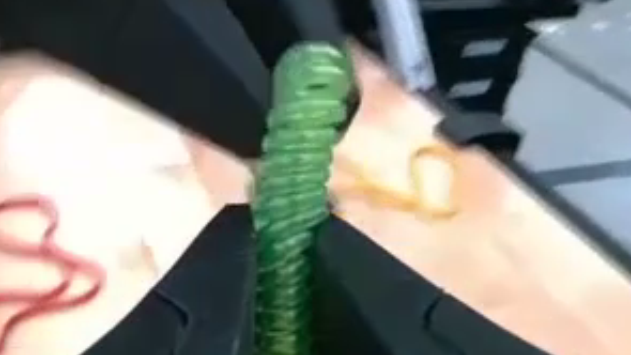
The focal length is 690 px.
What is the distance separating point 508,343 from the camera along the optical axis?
0.226 ft

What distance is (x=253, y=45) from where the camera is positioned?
0.120m

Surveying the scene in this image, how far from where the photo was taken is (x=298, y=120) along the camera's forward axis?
3.96 inches

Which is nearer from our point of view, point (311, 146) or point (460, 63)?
point (311, 146)

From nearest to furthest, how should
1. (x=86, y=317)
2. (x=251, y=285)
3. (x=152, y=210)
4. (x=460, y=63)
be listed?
(x=251, y=285)
(x=86, y=317)
(x=152, y=210)
(x=460, y=63)

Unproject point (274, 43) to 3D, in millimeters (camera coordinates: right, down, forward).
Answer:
(-7, -23, 116)

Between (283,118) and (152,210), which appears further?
(152,210)

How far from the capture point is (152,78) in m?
0.110

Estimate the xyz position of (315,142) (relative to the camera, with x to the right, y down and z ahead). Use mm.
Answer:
(0, -5, 101)

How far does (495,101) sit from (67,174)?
48.4cm

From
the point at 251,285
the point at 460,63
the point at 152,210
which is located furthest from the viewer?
the point at 460,63

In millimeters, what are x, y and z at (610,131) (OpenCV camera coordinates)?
(965, -160, 2453)

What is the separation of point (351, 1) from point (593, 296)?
12.89 inches

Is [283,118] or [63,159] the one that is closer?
[283,118]

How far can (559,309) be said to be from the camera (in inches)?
14.71

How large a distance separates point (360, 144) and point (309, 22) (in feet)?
1.180

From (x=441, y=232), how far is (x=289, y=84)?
31.7 centimetres

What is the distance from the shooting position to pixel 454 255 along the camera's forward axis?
15.51 inches

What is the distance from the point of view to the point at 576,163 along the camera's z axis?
224.0 cm

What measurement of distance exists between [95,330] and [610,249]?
29.1 centimetres

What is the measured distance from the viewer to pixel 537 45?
298.0cm

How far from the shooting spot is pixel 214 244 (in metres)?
0.090

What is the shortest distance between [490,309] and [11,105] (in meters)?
0.317
